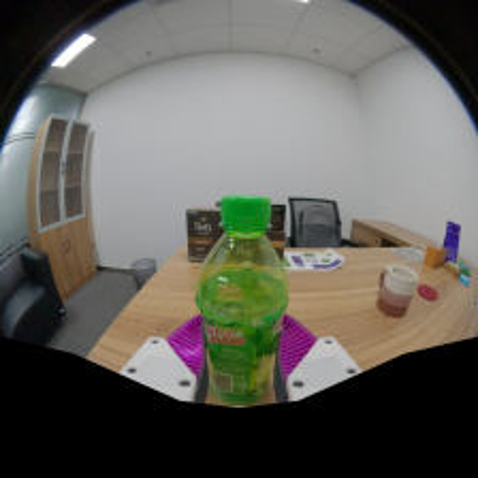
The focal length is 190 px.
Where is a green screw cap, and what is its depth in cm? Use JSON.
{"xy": [246, 214], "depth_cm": 8.9}
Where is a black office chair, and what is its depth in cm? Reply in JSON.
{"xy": [314, 220], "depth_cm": 122.7}
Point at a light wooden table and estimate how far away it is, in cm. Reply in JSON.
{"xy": [363, 321], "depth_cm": 24.9}
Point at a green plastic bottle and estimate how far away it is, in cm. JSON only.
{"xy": [242, 299], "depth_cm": 8.6}
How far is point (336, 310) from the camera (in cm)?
29.3
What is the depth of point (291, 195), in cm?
168.4
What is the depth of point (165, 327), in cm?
25.0
